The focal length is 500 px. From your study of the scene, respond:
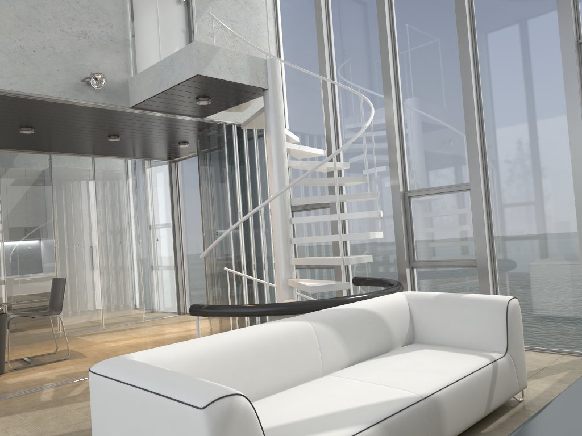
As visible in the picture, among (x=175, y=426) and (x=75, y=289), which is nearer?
(x=175, y=426)

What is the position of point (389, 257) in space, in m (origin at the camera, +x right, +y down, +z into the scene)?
(1.13, 0.45, 5.76)

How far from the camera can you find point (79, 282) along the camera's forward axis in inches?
297

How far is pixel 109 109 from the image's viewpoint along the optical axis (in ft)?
17.3

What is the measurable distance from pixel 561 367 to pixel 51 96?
5086mm

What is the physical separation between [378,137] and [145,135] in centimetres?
309

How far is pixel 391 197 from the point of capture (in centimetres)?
559

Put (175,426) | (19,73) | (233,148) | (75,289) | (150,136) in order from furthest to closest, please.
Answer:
(75,289) → (150,136) → (233,148) → (19,73) → (175,426)

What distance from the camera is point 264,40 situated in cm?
679

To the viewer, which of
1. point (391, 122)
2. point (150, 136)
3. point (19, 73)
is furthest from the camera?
point (150, 136)

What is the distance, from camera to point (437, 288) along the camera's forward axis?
17.5 ft

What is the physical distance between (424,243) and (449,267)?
1.22 ft

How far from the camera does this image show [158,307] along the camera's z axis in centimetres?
842

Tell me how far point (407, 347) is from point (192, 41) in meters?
4.35

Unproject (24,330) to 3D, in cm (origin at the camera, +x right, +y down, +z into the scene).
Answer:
(-369, 155, 696)

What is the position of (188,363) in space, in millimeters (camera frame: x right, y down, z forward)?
(-488, 693, 2397)

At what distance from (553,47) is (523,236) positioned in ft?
5.60

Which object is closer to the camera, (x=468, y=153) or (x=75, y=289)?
(x=468, y=153)

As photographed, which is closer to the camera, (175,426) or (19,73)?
(175,426)

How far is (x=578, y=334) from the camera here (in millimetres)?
4393

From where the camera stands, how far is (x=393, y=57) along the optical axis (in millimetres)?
5625

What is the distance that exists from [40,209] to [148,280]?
6.61ft

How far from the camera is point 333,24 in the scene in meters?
6.27
